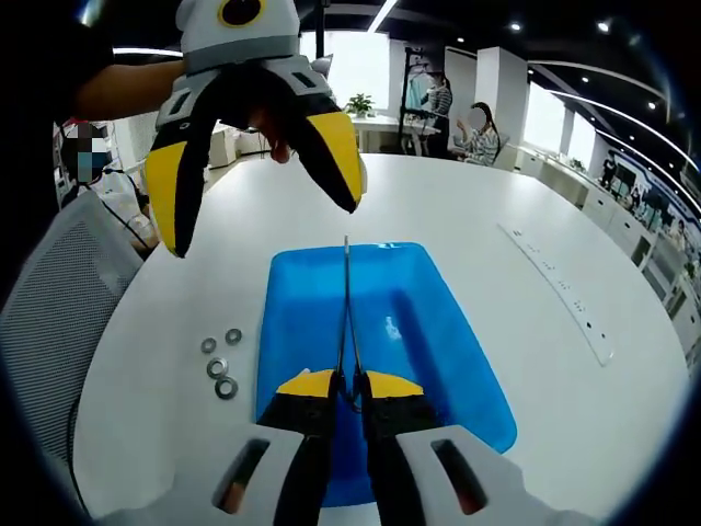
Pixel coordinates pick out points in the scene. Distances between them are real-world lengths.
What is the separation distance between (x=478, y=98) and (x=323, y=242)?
4.416 metres

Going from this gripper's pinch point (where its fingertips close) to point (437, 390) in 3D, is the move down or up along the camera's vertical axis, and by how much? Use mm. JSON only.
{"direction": "down", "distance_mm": 24}

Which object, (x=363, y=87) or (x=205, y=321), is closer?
(x=205, y=321)

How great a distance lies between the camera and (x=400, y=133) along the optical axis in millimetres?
1608

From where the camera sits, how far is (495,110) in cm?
253.3

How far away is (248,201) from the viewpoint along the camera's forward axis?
385 mm

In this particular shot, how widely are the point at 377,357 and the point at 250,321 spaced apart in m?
0.113

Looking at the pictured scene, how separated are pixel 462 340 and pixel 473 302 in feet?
0.326

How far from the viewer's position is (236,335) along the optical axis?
0.568 ft

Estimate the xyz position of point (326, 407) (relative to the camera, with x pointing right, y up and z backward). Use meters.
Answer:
(-0.009, -0.050, -0.072)

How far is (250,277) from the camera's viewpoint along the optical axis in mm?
229

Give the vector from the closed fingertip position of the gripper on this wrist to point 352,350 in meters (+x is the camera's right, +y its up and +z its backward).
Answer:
(-0.004, 0.000, -0.042)

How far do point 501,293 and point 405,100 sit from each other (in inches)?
71.51

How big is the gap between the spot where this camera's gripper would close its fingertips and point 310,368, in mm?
45

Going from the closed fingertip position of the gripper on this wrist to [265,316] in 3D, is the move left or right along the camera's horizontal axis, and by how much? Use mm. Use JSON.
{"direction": "left", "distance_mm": 55}

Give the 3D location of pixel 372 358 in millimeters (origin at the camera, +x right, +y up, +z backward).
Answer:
(15, -68, -162)

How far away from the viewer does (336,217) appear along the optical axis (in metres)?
0.330

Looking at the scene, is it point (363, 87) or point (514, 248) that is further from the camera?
point (363, 87)

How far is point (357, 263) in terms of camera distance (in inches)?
7.46

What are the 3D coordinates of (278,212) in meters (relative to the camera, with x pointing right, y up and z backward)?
(-0.115, 0.088, -0.345)

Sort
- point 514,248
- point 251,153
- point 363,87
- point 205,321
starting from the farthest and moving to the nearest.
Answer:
point 251,153 > point 363,87 > point 514,248 > point 205,321

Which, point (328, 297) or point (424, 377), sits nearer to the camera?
point (424, 377)

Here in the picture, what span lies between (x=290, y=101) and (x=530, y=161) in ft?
10.672

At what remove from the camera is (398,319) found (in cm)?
19.1

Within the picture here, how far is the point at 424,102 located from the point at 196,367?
1970 mm

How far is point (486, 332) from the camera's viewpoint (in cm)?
17.9

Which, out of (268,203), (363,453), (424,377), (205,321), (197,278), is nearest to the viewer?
(363,453)
